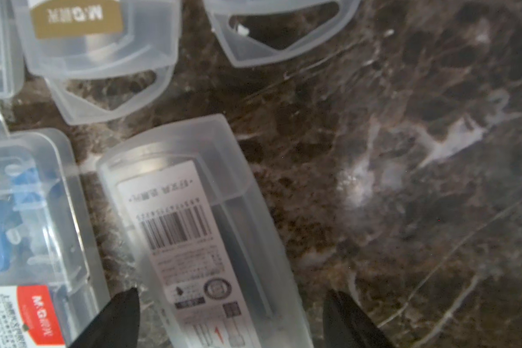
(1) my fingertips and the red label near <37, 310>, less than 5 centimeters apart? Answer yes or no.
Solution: no
